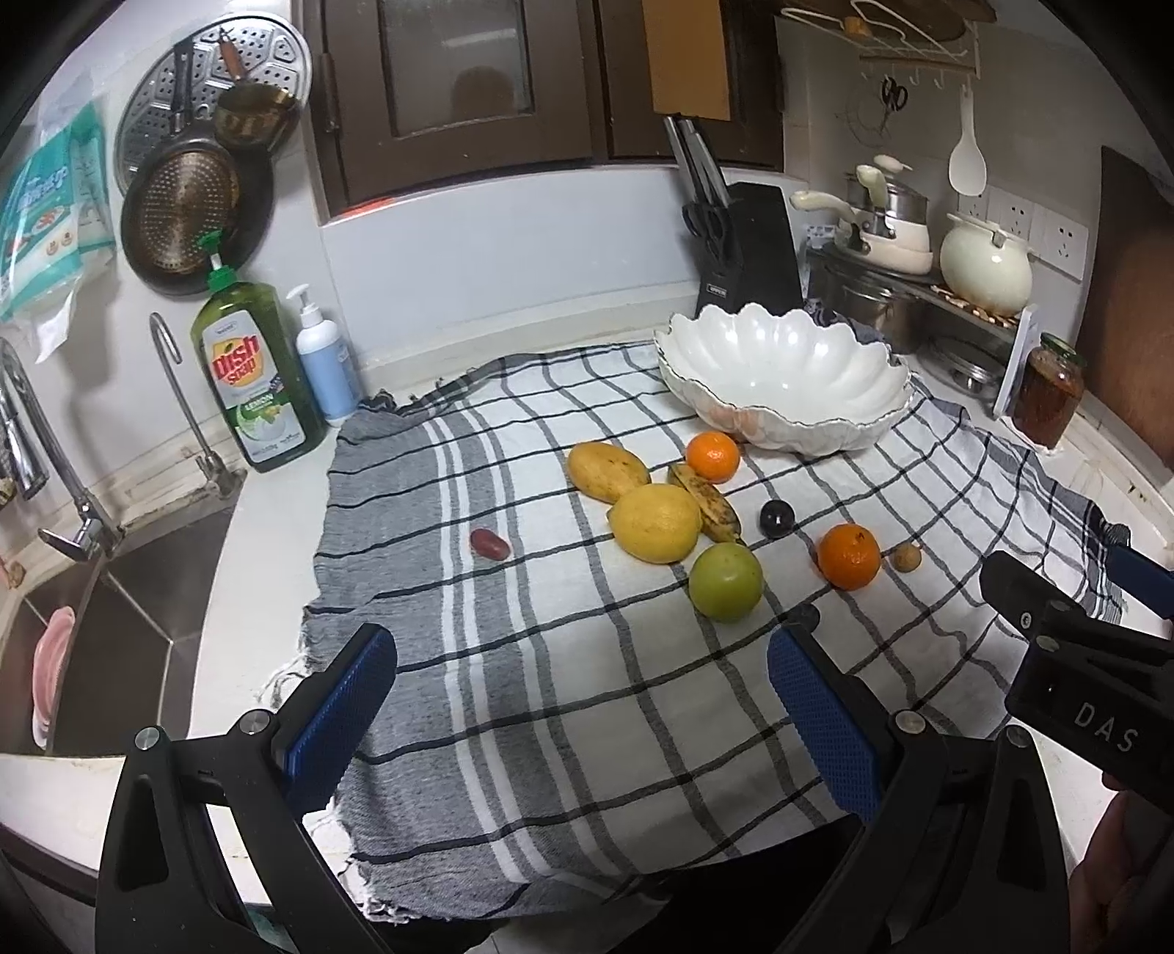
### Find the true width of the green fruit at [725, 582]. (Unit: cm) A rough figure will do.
5 cm

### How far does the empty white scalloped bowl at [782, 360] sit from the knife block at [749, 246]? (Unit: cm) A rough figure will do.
17 cm

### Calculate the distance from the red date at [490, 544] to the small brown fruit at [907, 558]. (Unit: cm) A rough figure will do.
32 cm

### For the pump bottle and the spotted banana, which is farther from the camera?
The pump bottle

